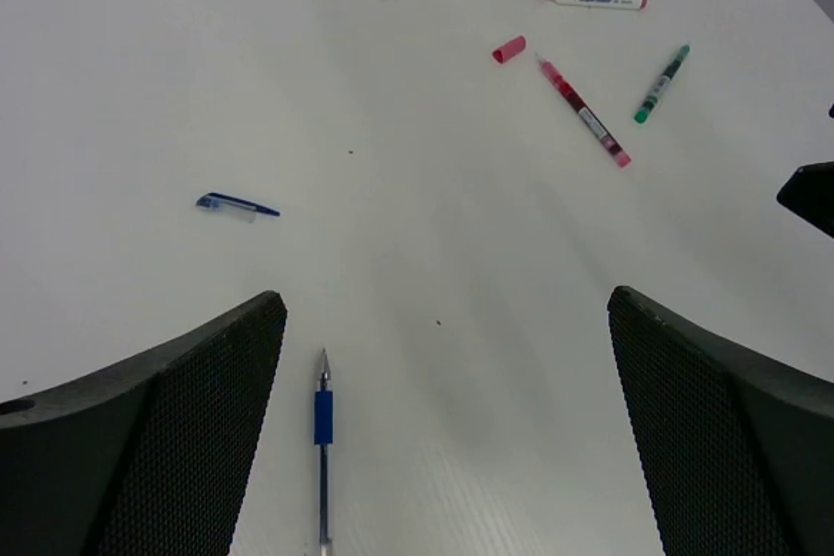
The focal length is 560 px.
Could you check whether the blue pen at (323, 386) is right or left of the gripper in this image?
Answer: left
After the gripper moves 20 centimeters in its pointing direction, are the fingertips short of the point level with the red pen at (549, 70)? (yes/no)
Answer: yes
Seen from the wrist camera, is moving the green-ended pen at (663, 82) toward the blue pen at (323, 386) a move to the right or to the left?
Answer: left
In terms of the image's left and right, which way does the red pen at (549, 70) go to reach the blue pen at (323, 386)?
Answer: left
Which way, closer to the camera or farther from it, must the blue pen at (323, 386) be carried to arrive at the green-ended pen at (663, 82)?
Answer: farther
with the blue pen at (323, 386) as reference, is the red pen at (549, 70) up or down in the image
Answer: up
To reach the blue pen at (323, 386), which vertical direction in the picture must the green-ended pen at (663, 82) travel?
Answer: down
